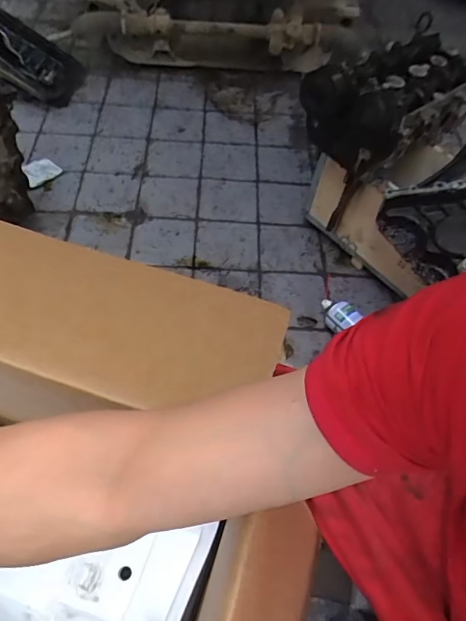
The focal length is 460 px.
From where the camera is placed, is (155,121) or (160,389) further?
(155,121)

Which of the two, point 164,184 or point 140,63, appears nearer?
point 164,184

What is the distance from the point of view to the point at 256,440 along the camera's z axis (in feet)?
0.822

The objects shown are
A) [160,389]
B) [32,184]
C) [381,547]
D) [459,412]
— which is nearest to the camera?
[459,412]

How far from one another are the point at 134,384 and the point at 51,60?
1.436m

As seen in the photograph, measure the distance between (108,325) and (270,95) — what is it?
1264 mm

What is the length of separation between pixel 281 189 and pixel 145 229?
378 mm

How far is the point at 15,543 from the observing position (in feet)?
0.946

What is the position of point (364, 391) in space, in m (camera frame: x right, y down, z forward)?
(0.067, 0.042, 0.234)

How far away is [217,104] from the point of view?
145.1 centimetres

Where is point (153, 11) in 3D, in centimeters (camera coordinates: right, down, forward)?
(-24.0, -89.6, 141.6)

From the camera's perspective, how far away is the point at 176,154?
1298mm

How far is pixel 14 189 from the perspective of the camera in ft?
3.468

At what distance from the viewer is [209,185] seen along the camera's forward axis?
123.5 cm

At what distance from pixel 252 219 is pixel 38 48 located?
91.5 centimetres

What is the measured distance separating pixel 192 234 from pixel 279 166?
1.134 feet

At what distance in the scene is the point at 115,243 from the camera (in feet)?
3.665

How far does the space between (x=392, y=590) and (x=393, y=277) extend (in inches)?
27.20

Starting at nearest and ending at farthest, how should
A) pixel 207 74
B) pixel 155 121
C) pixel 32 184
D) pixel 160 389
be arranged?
pixel 160 389, pixel 32 184, pixel 155 121, pixel 207 74

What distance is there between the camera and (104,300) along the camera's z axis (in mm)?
505

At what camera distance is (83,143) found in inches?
51.72

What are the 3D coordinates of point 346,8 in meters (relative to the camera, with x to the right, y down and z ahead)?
(0.330, -0.880, 1.389)

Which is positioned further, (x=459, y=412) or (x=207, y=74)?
(x=207, y=74)
